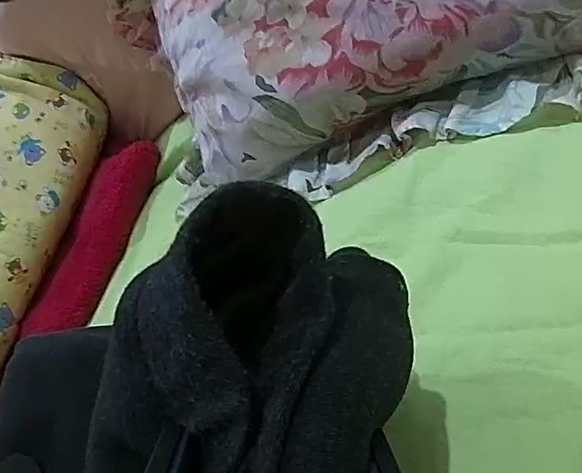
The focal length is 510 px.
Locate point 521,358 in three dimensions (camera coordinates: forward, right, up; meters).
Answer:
(0.176, 0.088, -0.044)

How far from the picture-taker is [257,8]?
12.80 inches

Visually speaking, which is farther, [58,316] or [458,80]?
[58,316]

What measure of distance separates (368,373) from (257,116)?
0.264 meters

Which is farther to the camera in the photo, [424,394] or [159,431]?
[424,394]

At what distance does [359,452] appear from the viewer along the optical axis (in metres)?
0.104

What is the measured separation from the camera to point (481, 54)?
252 millimetres

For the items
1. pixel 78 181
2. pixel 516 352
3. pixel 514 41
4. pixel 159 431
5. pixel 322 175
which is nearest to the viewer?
pixel 159 431

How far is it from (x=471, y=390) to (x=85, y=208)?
1.694ft

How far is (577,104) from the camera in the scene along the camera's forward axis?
0.216 meters

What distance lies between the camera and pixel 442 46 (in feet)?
0.843

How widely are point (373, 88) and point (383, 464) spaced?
239 millimetres

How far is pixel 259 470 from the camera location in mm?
98

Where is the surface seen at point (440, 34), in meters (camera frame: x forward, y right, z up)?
(0.253, 0.080, 0.112)

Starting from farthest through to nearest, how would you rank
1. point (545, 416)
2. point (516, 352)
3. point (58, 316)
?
point (58, 316) > point (516, 352) > point (545, 416)

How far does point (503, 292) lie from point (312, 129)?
18.4 centimetres

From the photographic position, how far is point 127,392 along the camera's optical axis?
11.1cm

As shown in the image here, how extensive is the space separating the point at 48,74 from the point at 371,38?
461 mm

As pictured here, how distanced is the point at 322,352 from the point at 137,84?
0.518 m

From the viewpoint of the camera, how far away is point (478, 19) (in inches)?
9.39

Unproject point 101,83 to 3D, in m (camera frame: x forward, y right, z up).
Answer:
(0.572, -0.226, 0.193)

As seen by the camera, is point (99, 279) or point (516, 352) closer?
point (516, 352)

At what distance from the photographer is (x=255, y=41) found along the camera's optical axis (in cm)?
33.5
